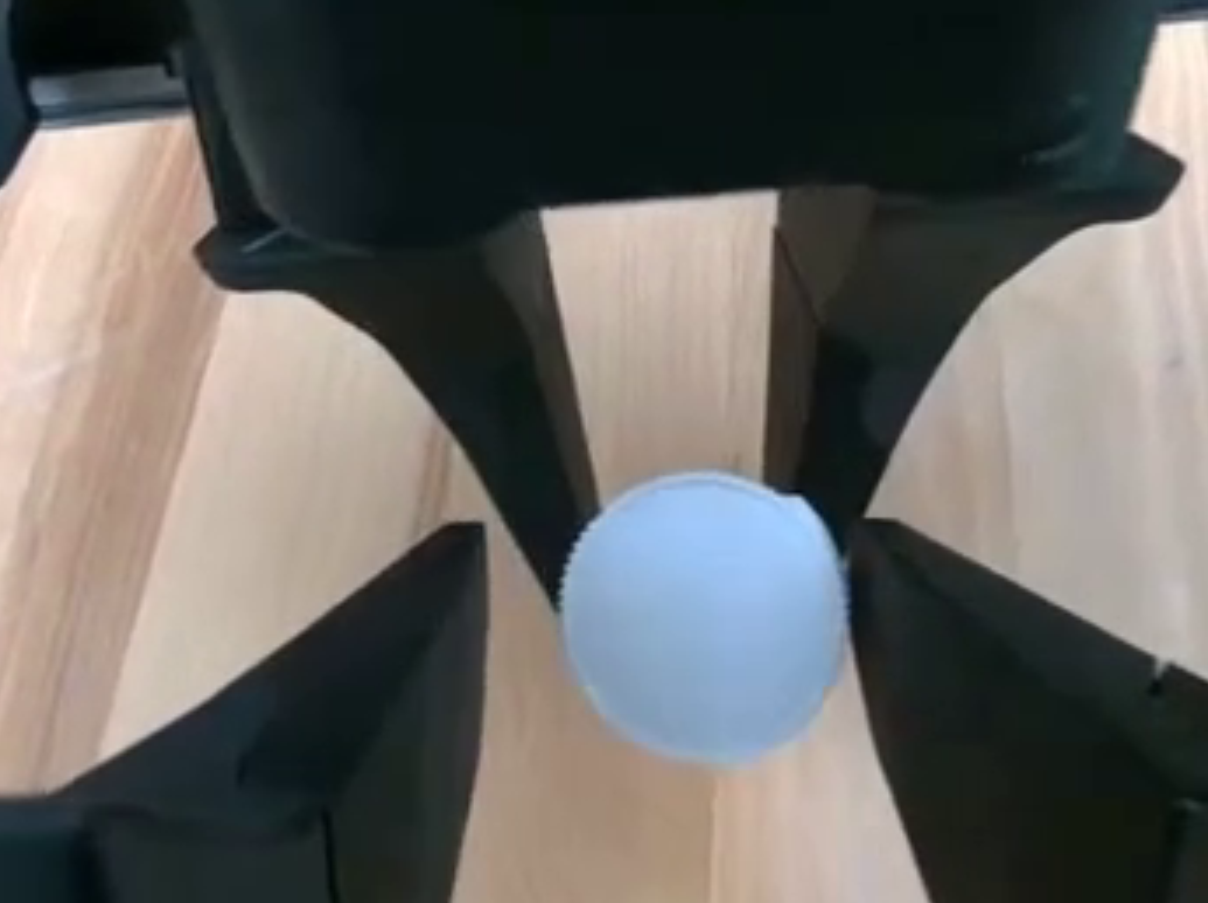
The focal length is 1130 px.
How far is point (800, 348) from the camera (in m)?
0.134
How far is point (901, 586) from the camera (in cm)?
9.1
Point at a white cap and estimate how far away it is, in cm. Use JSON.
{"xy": [702, 596], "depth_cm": 10.1}
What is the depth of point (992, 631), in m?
0.079
